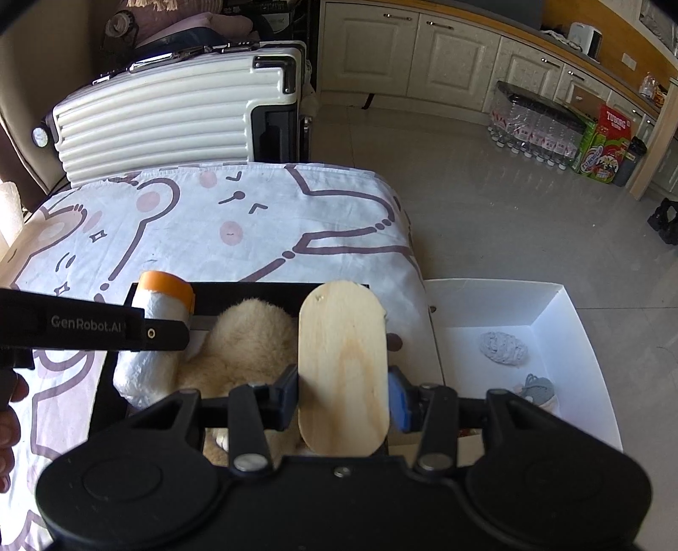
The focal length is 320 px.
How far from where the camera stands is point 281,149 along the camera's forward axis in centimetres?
46.8

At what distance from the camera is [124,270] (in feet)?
1.05

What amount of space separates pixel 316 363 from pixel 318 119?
113.8cm

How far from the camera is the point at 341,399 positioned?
12.7 centimetres

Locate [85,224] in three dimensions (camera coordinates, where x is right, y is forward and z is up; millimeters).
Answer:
(-420, 371, 112)

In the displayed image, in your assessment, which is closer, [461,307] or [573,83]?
[461,307]

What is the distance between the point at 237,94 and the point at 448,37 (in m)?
1.05

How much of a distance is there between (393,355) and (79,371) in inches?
12.91

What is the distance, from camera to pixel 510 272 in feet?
2.06

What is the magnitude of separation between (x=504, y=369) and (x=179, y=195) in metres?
0.58

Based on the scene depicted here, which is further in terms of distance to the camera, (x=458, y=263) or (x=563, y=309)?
(x=458, y=263)

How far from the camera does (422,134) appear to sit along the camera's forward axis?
1036 millimetres

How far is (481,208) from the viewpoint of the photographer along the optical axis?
76.8cm

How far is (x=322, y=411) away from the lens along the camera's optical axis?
4.93 inches

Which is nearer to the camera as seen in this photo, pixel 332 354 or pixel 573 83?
pixel 332 354

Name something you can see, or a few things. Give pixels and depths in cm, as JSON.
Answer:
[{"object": "white open box", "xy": [564, 314], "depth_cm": 43.2}, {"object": "cream plush toy", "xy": [250, 343], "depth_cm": 19.6}, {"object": "bear-print bed sheet", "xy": [254, 221], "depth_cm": 38.6}, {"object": "oval wooden board", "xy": [343, 369], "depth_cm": 13.3}, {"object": "black box", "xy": [254, 290], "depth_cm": 24.0}, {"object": "white suitcase", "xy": [170, 123], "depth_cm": 39.5}]

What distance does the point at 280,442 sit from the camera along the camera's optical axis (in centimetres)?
17.3

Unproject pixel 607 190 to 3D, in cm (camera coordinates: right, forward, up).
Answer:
(124.2, 105.3, 49.4)
